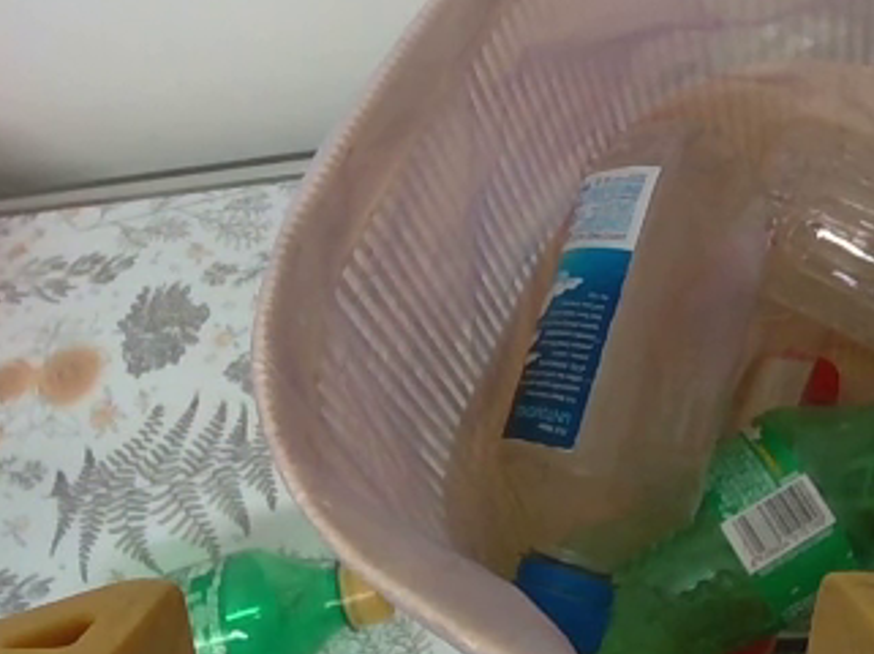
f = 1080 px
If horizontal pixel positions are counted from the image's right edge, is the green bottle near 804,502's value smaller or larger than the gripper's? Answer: Smaller
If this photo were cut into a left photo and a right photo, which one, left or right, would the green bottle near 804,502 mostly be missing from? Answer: Left
